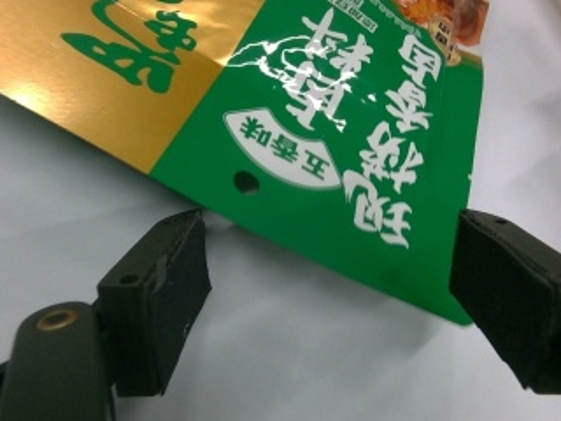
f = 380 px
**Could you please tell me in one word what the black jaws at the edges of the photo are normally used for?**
Gripping

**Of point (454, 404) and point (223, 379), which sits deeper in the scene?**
point (454, 404)

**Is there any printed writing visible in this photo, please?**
Yes, there is.

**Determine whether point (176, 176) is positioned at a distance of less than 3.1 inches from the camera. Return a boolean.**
false

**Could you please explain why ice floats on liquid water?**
Ice floats because it is less dense than liquid water.

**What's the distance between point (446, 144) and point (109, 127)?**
~5 inches

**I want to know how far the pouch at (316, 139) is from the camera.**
~5 inches

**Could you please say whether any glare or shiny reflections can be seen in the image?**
Yes, on the shiny packaging.

